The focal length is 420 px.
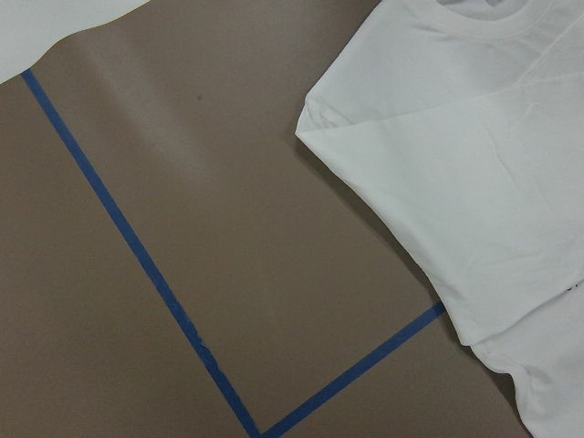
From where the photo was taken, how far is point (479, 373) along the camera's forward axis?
0.362m

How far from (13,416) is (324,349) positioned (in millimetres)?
261

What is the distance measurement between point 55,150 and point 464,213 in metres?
0.377

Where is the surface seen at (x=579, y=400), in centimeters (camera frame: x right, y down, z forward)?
(24.2, 15.1, 35.5)

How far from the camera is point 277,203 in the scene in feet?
1.263

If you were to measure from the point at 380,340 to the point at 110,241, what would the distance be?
9.85 inches

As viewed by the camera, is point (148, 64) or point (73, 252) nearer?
point (73, 252)

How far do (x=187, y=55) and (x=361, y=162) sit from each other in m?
0.198

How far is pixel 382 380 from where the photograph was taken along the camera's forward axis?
35.8cm

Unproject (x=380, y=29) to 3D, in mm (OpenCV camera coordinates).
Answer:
(87, -190, 420)

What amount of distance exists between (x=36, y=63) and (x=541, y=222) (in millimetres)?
494

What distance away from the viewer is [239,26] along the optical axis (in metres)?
0.418

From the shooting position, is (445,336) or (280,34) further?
(280,34)

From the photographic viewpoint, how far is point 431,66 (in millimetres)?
414

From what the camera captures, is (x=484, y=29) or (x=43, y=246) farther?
(x=484, y=29)

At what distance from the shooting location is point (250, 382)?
0.354 m

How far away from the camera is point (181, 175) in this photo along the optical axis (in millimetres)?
387

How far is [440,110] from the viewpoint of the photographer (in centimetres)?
40.5

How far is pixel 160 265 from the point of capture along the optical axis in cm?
37.1

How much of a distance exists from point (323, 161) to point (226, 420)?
0.776 feet

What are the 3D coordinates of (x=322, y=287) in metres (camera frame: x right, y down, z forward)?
(0.026, 0.058, 0.371)
